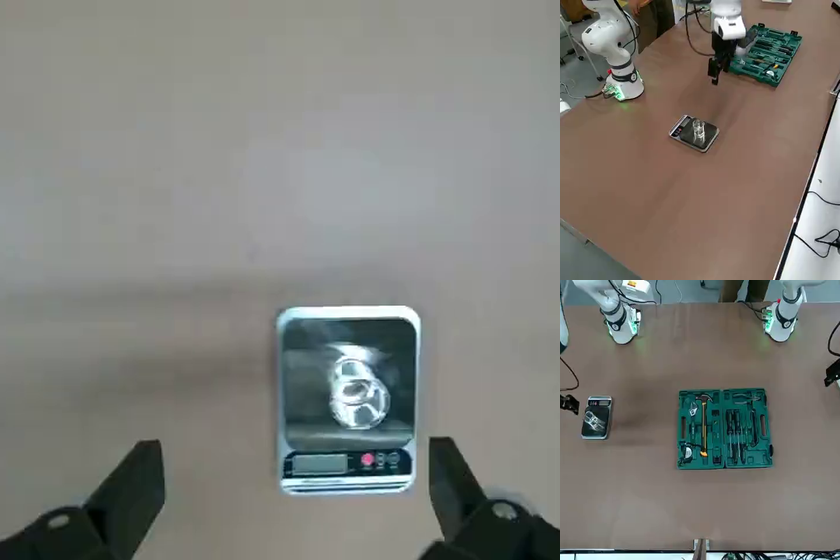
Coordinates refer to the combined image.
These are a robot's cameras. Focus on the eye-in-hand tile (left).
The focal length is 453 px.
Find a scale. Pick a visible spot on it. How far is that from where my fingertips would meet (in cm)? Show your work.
Where the fingertips would meet: pixel (300, 440), depth ≈ 15.6 cm
Scale: pixel (307, 402), depth ≈ 47.2 cm
Forward = object depth - fingertip depth = 47.2 - 15.6 = 31.6 cm
Right of the fingertips ≈ -1.0 cm
Down from the fingertips ≈ 7.2 cm
Straight-line distance = sqrt(forward^2 + right^2 + down^2) = sqrt(31.6^2 + (-1.0)^2 + 7.2^2) = 32.4 cm
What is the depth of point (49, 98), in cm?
44.0
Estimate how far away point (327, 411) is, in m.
0.47
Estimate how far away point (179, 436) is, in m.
0.49
